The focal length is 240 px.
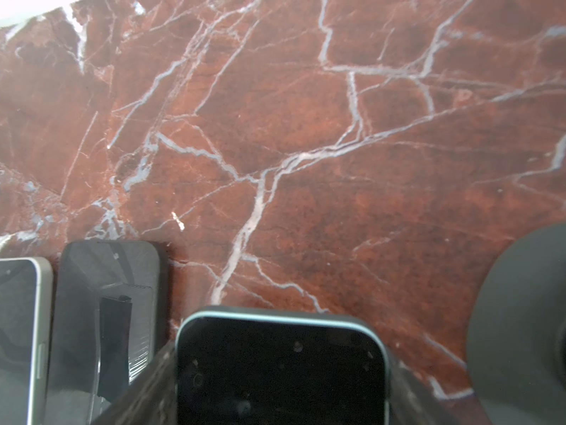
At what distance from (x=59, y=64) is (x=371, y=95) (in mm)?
221

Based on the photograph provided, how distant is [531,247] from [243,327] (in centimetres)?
10.6

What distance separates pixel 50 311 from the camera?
137mm

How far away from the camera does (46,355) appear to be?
13.1 centimetres

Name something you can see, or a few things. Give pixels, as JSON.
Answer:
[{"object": "phone", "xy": [283, 367]}]

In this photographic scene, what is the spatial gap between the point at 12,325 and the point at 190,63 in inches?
7.20

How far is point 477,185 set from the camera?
0.10 m

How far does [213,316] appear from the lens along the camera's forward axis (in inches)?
2.84

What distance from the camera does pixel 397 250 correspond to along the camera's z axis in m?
0.10

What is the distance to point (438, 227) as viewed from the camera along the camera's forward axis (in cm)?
10.0

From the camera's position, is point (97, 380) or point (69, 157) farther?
point (69, 157)

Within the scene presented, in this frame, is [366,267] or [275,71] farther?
[275,71]

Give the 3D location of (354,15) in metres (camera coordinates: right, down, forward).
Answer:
(0.035, -0.091, 0.121)

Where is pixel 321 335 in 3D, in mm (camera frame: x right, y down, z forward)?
(11, 34, 70)

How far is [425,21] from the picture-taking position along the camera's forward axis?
112 millimetres

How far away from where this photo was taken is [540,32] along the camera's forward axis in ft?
0.33

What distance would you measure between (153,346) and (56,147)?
14.8 centimetres

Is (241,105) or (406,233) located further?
(241,105)
